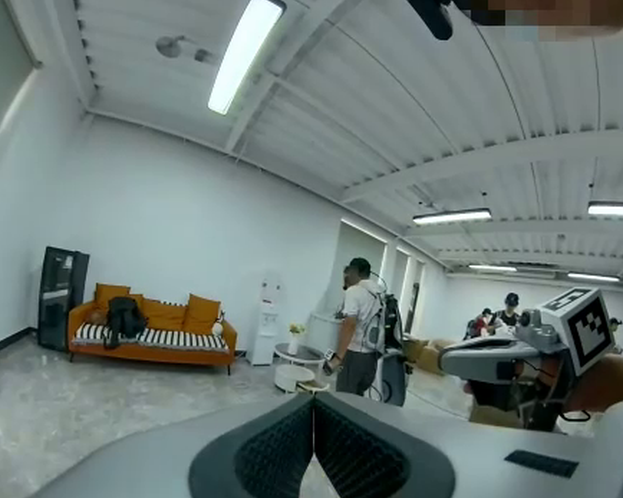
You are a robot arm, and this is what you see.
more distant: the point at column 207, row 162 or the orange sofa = point at column 207, row 162
